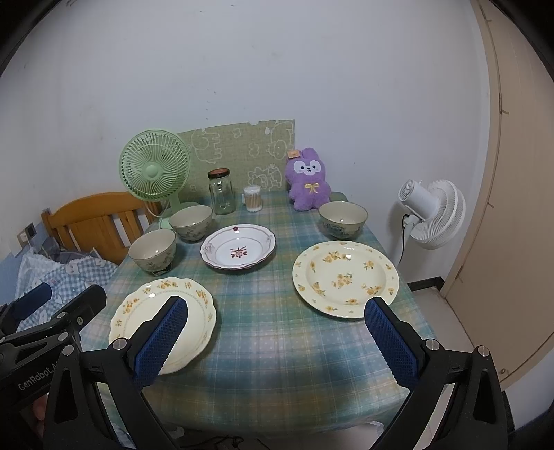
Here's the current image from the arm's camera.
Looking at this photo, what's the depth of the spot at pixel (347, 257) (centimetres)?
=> around 44.0 centimetres
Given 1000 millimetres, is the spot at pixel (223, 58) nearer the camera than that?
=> yes
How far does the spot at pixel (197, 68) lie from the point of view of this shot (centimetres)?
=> around 51.4 centimetres
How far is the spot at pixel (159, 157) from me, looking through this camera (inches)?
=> around 18.6 inches
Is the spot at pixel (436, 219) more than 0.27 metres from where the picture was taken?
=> yes
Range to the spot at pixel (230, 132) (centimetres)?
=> around 66.0 centimetres
